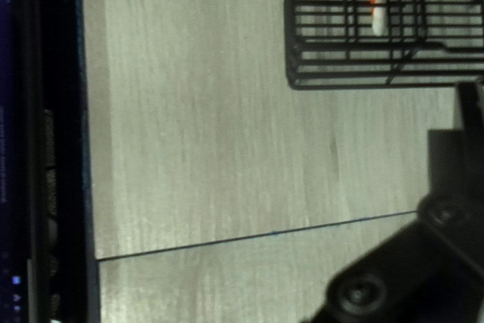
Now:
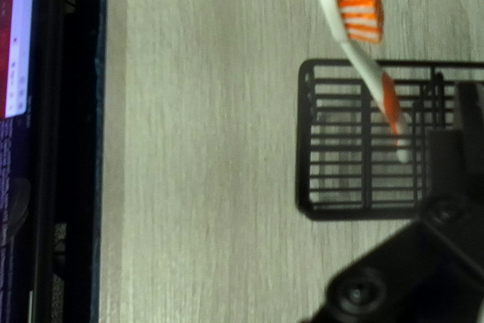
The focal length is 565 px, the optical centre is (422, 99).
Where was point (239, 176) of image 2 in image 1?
[221, 54]
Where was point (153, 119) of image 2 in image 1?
[133, 0]
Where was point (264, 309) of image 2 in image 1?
[252, 173]
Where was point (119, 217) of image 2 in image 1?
[106, 91]
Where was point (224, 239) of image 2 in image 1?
[210, 111]
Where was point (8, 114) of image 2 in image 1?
out of view
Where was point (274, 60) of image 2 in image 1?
out of view
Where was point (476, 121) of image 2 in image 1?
on the gripper
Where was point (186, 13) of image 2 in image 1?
out of view
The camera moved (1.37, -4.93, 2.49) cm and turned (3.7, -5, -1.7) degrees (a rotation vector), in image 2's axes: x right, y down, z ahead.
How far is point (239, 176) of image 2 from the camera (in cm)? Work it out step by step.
Same point in image 1: (221, 54)
Lens distortion: small
Corrected for the turn = (221, 54) rotated by (-3.7, 5, 1.7) degrees = (276, 86)
Disparity in y = 86 - 176 = -90 px
Pixels from centre = 86 - 99 = -13 px
Depth = (focal length · move down - pixels from centre · move ahead) / disparity = (565 · (-4.93) - (-13) · 2.49) / (-90) = (-2785.45 - (-32.37)) / (-90) = -2753.08 / (-90) = 30.6 cm
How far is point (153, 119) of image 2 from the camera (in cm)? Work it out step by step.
Same point in image 1: (133, 0)
Lens distortion: small
Corrected for the turn = (133, 0) rotated by (-3.7, 5, 1.7) degrees = (197, 33)
Disparity in y = 33 - 119 = -86 px
Pixels from centre = 33 - 99 = -66 px
Depth = (focal length · move down - pixels from centre · move ahead) / disparity = (565 · (-4.93) - (-66) · 2.49) / (-86) = (-2785.45 - (-164.34)) / (-86) = -2621.11 / (-86) = 30.5 cm
